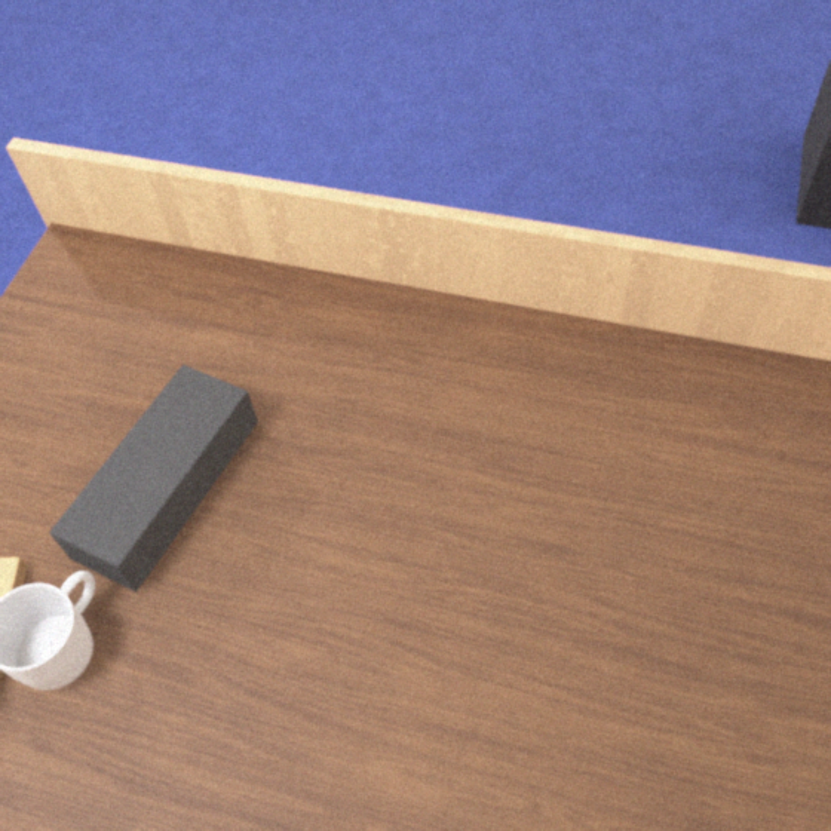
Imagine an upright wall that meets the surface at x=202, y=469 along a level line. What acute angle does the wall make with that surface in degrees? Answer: 0 degrees
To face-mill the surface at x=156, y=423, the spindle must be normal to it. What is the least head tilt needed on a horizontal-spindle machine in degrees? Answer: 90 degrees
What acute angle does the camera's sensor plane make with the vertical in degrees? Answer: 56 degrees
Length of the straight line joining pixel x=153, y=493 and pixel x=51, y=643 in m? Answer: 0.192 m
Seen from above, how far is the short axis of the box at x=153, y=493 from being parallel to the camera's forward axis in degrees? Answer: 63 degrees
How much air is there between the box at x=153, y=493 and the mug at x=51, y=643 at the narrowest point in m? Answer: 0.013 m
